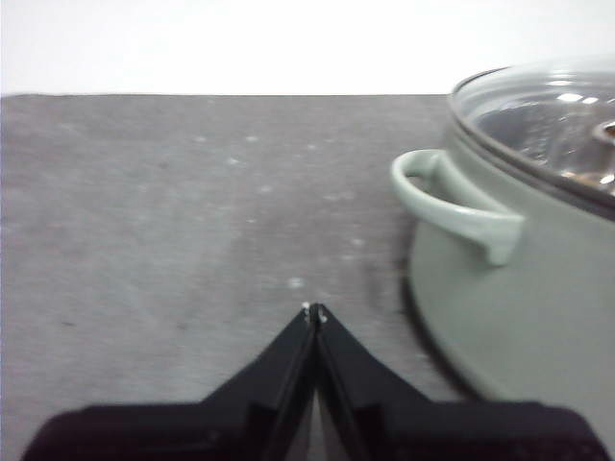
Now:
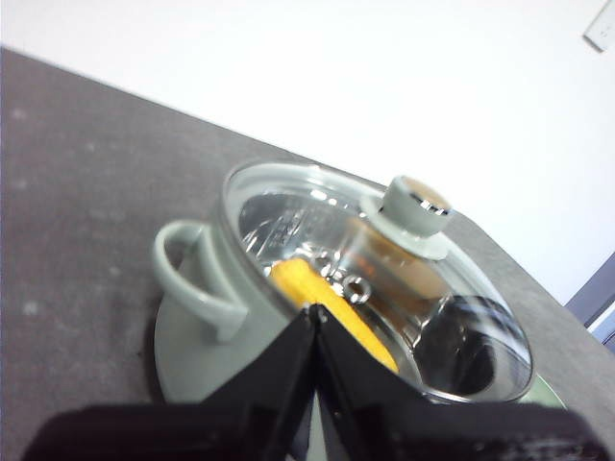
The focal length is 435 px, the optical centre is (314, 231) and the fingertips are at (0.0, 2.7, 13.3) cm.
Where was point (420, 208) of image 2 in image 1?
out of view
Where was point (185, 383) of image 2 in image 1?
[461, 325]
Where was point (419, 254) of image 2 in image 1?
out of view
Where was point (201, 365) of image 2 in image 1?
[475, 298]
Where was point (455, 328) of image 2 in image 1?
out of view
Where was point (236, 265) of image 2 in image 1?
[492, 169]
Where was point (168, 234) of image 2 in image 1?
[404, 162]
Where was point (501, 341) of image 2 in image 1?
out of view
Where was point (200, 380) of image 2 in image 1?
[478, 318]
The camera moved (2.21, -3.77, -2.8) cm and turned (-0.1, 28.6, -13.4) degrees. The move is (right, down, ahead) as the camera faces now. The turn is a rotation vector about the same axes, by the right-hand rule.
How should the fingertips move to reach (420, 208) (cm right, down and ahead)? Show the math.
In image 1: out of view, so can't triangulate
Depth: about 27.2 cm
Right of the camera = (x - centre x) * depth / focal length = (420 - 314) * 27.2 / 435 = 6.6 cm
Down from the camera = (y - centre y) * depth / focal length = (208 - 231) * 27.2 / 435 = -1.4 cm
Offset = (right, down, depth) - fingertips = (6.6, -1.4, 27.2) - (0.0, 2.7, 13.3) = (6.6, -4.1, 13.9) cm
Between the fingers? no
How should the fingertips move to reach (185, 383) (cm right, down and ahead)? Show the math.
In image 1: (461, 325)
Lens distortion: small
With the camera's turn undone = (461, 325) rotated by (0.1, -28.6, 13.4) degrees = (215, 327)
Disparity in y = 327 - 383 = -56 px
Pixels from centre = 327 - 231 = 96 px
Depth = (focal length * move down - pixels from centre * move ahead) / disparity = (435 * (-3.77) - 96 * (-2.8)) / (-56) = (-1639.95 - (-268.8)) / (-56) = -1371.15 / (-56) = 24.5 cm
Right of the camera = (x - centre x) * depth / focal length = (185 - 314) * 24.5 / 435 = -7.3 cm
Down from the camera = (y - centre y) * depth / focal length = (383 - 231) * 24.5 / 435 = 8.6 cm
Offset = (right, down, depth) - fingertips = (-7.3, 8.6, 24.5) - (0.0, 2.7, 13.3) = (-7.3, 5.9, 11.2) cm
Between the fingers? no
